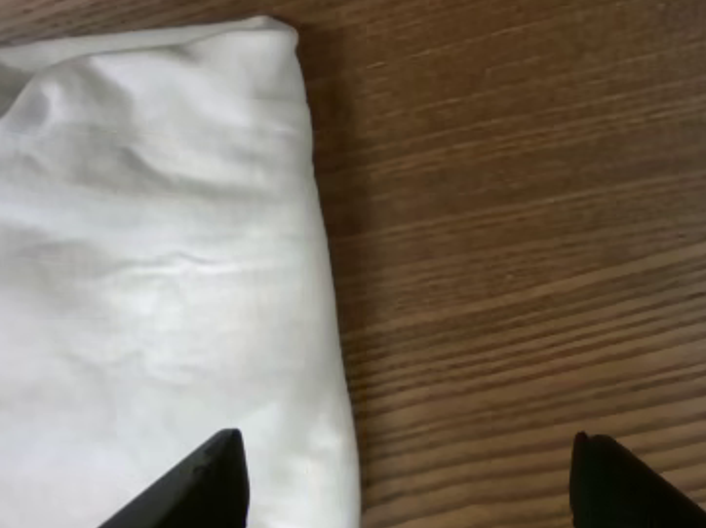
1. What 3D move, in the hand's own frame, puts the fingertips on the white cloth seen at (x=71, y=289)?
Left: 4.5 inches / down: 1.2 inches / forward: 4.1 inches.
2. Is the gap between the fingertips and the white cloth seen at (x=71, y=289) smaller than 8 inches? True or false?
True.
